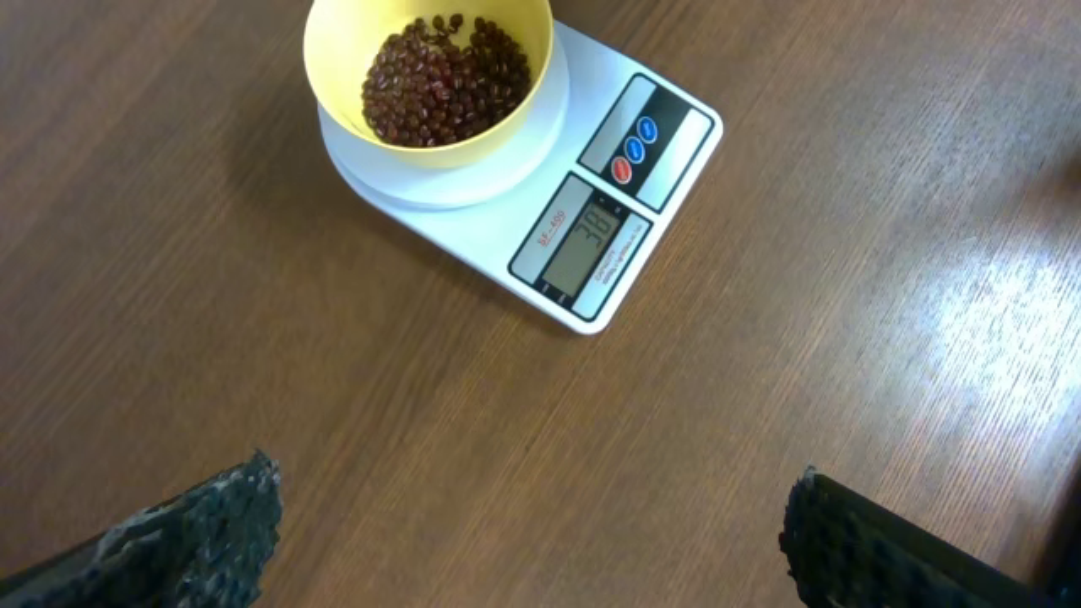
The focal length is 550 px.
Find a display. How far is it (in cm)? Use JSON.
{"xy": [595, 228], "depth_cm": 30.5}
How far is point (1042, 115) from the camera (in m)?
0.326
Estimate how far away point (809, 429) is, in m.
0.296
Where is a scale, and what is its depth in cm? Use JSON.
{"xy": [553, 213], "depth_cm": 30.4}
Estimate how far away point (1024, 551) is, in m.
0.279
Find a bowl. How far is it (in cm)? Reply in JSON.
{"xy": [350, 24], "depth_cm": 28.1}
